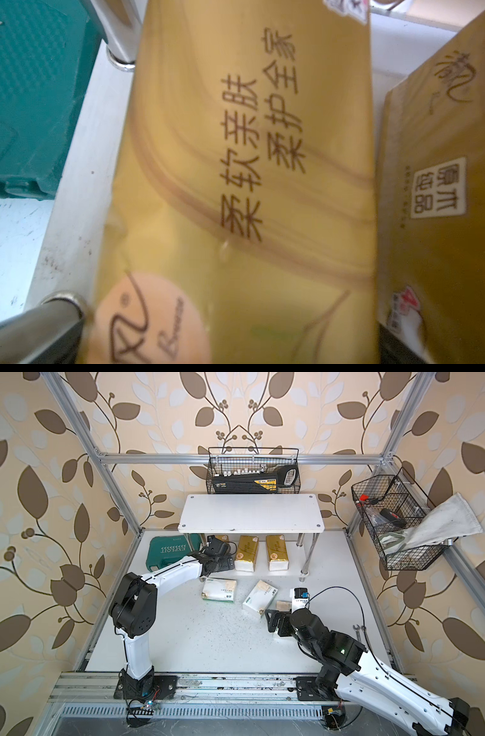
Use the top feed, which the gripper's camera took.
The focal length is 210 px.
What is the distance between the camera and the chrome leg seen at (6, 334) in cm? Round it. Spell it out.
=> Seven centimetres
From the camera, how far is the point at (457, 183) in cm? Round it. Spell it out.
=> Nine centimetres
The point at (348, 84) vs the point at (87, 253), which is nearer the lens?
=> The point at (348, 84)
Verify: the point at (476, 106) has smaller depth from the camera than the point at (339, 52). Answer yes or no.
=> No
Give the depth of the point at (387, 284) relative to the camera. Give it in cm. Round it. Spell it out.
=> Eleven centimetres
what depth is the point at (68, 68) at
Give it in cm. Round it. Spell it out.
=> Fourteen centimetres
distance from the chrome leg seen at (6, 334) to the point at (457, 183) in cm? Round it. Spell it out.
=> Eighteen centimetres
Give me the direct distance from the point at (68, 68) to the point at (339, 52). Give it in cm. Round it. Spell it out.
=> Seventeen centimetres
